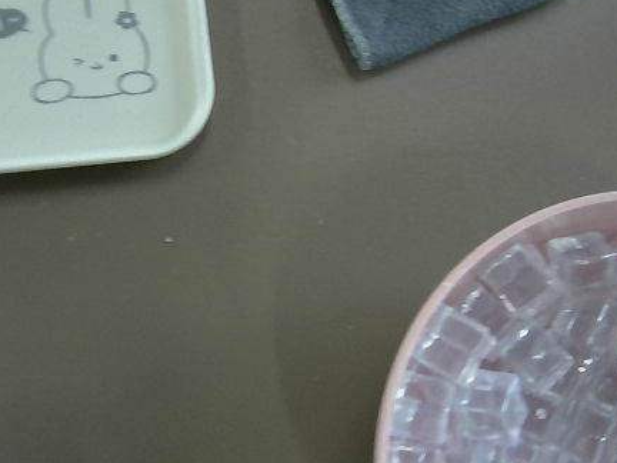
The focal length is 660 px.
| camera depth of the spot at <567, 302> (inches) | 10.5 |
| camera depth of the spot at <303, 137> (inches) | 13.1 |
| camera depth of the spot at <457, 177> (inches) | 13.1 |
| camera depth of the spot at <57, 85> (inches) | 13.0 |
